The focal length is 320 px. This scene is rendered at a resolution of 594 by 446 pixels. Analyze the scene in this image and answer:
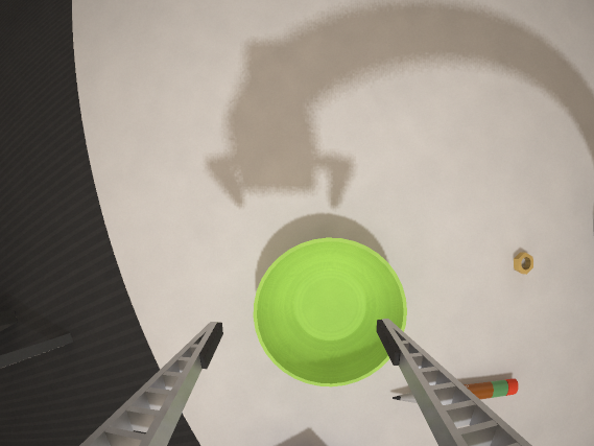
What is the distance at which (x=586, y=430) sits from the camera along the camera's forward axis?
244 mm

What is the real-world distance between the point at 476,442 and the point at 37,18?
2.850 m

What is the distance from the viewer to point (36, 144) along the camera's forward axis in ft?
4.507

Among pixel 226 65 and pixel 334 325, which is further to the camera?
pixel 226 65

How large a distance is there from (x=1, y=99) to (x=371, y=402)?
2.616 metres

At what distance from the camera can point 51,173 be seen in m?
1.344

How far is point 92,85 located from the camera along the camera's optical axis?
1.105 ft

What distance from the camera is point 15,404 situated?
1319 millimetres

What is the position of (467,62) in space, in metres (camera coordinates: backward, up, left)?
(-0.291, 0.177, -0.185)

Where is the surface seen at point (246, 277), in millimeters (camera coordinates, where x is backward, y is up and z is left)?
(-301, -51, 47)

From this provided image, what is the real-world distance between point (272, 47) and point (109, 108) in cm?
20.7

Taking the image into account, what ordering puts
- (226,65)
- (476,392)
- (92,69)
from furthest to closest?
(92,69) > (226,65) > (476,392)

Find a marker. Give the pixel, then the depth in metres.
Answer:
(479, 390), 0.255 metres

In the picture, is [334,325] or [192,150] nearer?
[334,325]

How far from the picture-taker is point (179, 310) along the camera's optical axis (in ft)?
1.005

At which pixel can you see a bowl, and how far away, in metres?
(328, 311), 0.288 metres

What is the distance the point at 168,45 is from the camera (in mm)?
327

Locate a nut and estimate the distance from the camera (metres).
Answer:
[527,262], 0.269 metres

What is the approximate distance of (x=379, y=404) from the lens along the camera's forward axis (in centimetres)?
28.1

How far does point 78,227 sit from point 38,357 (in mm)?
845
